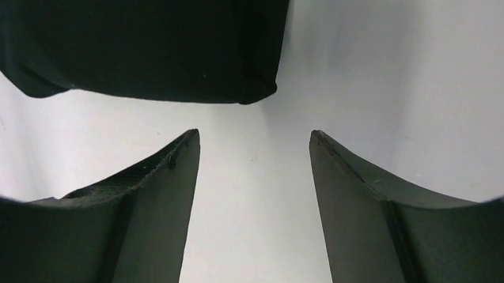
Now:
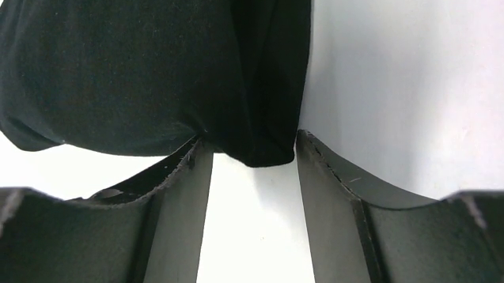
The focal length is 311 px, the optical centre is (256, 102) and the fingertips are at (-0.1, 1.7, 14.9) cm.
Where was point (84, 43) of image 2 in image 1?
out of view
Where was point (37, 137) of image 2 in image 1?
[45, 83]
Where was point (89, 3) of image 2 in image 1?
out of view
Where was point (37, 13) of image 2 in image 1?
out of view
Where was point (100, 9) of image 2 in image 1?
out of view
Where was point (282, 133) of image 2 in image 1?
[265, 66]
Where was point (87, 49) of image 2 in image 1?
[92, 1]
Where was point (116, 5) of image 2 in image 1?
out of view
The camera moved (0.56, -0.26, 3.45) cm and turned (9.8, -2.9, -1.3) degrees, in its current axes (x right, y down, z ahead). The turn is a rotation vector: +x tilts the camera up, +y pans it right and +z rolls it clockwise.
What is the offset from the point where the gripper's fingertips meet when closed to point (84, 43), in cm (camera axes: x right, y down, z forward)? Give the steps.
In image 1: out of view, so can't triangulate
Estimated depth ≈ 14.3 cm
Right of the camera = (x - centre x) × depth / focal length = (84 - 256) × 14.3 / 311 = -7.9 cm
Down from the camera = (y - centre y) × depth / focal length = (43 - 102) × 14.3 / 311 = -2.7 cm
Offset = (right, down, depth) - fingertips = (-7.9, -2.7, 14.3) - (-0.1, 1.7, 14.9) = (-7.8, -4.4, -0.6) cm
Between the fingers? no
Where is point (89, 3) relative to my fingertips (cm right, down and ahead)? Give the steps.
In image 1: out of view, so can't triangulate
Estimated depth ≈ 13.8 cm
Right of the camera ≈ -7.6 cm
Down from the camera ≈ -4.5 cm
Offset = (right, down, depth) - fingertips = (-7.6, -4.5, 13.8) - (-0.1, 1.7, 14.9) = (-7.5, -6.2, -1.1) cm
Between the fingers? no
